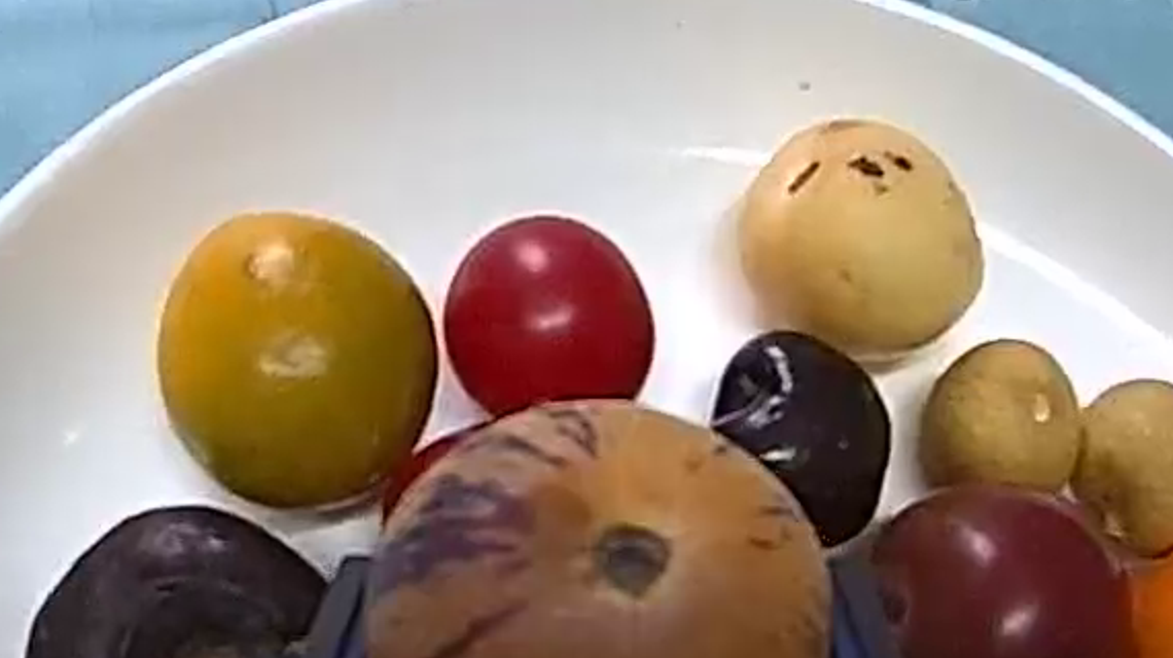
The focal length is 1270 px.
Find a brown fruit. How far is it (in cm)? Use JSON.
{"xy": [597, 628], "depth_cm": 9.6}
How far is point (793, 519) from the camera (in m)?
0.109
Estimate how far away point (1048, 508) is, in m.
0.159
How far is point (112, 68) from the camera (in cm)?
22.5
